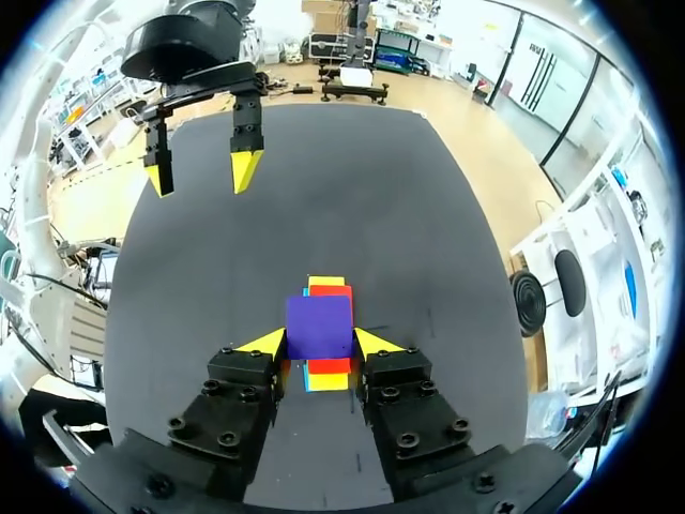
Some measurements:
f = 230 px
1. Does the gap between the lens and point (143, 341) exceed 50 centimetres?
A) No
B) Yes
A
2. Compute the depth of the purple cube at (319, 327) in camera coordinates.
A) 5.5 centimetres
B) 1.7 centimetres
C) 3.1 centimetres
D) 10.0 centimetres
D
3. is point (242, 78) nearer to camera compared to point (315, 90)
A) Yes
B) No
A
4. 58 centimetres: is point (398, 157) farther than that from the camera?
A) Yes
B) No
B
